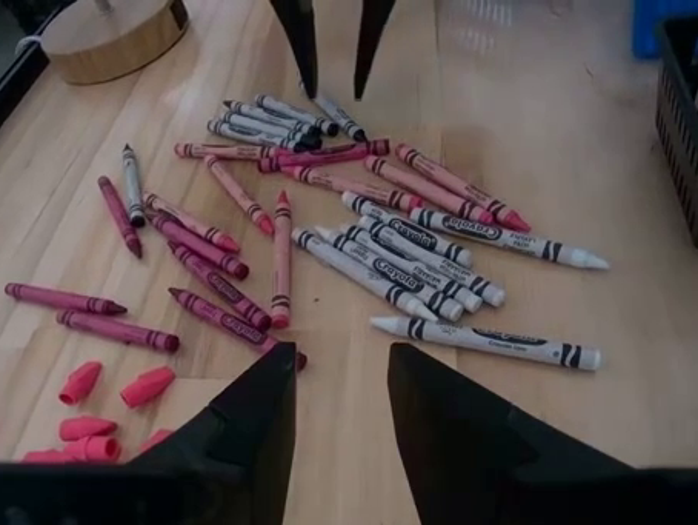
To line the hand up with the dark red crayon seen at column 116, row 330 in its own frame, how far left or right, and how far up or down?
10.7 cm left; 5.7 cm down
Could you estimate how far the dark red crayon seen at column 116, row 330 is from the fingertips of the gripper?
approximately 18.4 cm
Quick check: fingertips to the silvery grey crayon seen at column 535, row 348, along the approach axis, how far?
approximately 8.2 cm
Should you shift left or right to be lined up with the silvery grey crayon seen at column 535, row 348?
right
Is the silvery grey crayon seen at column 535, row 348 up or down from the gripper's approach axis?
down
